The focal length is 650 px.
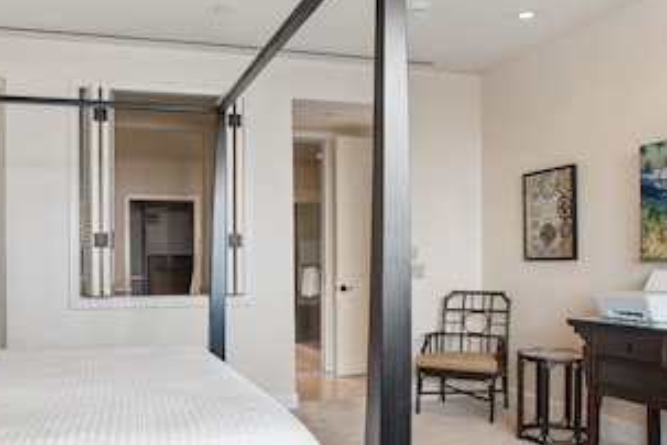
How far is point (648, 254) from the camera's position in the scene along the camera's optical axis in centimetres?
377

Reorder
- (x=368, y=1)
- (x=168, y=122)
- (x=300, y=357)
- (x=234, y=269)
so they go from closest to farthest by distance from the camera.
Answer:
(x=368, y=1) → (x=234, y=269) → (x=168, y=122) → (x=300, y=357)

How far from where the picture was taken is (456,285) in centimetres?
522

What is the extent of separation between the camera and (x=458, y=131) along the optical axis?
531cm

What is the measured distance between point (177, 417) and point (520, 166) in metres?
3.96

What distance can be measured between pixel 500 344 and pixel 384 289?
12.1 feet

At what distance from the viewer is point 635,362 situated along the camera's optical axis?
3.26m

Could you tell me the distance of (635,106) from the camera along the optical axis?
12.8 ft

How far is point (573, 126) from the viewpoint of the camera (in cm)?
437

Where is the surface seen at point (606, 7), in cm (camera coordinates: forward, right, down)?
(399, 160, -126)

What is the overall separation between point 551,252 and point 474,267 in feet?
2.79

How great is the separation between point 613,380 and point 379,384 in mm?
2502

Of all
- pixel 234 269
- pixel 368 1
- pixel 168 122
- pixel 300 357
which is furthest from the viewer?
pixel 300 357

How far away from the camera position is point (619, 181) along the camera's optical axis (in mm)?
4020

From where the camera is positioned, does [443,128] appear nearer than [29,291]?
No

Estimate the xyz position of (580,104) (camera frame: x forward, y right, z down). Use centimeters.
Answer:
(432, 157, -75)

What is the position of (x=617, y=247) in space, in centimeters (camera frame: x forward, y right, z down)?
(402, 170, 16)

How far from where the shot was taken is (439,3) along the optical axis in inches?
153

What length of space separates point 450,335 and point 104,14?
3379mm

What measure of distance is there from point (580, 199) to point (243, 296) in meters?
2.34

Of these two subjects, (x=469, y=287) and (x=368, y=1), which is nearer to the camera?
(x=368, y=1)

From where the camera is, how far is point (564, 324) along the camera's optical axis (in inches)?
175
